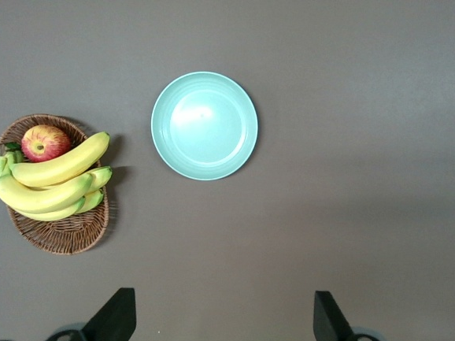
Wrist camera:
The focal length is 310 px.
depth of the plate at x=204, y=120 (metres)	0.581
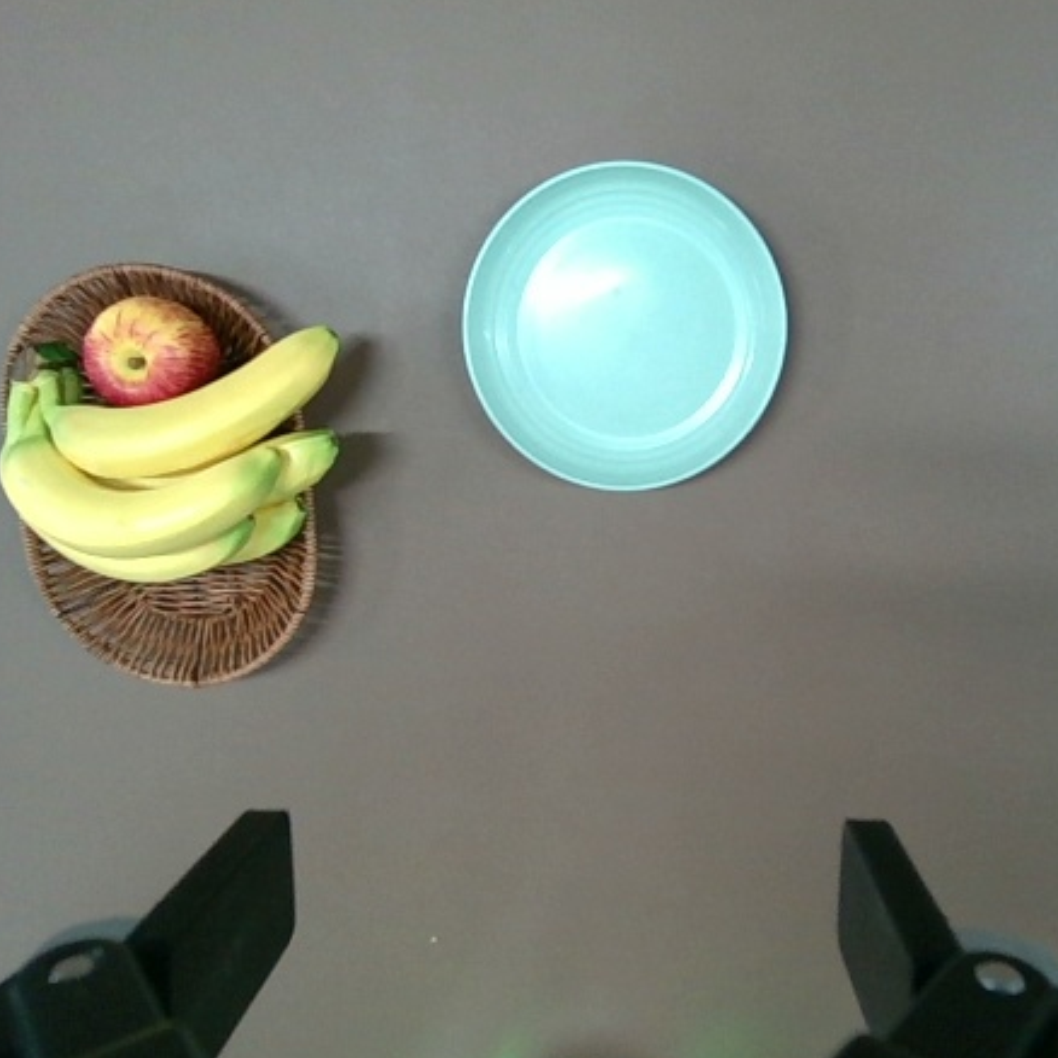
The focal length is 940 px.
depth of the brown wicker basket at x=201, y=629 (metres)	0.648
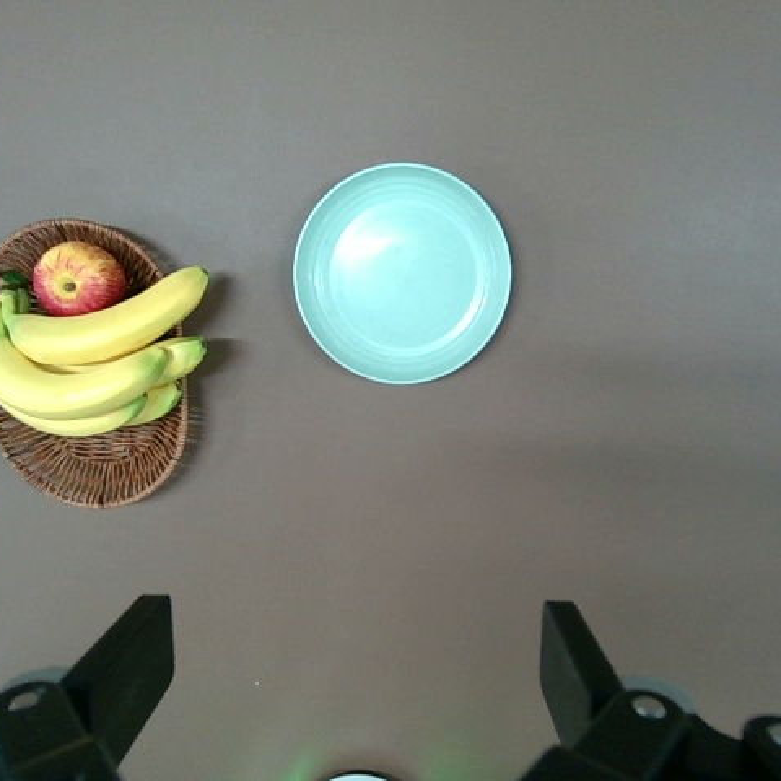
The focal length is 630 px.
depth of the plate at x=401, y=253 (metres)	0.588
